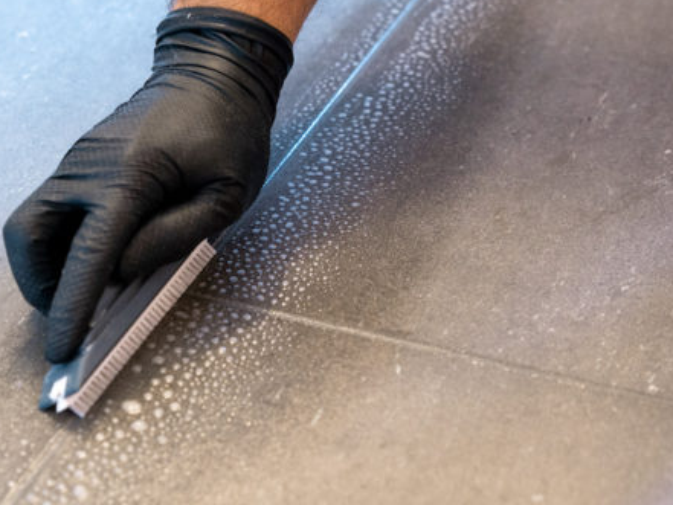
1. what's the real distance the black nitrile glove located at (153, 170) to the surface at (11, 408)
Around 126 millimeters.
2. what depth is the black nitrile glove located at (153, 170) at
Around 682 millimeters.
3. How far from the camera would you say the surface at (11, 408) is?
Around 674 millimeters.
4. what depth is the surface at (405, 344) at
Around 690 millimeters.
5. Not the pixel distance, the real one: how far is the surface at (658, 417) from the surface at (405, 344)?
Around 122 millimeters.
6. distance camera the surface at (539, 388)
Around 666 millimeters.
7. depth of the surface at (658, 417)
Around 651 millimeters.
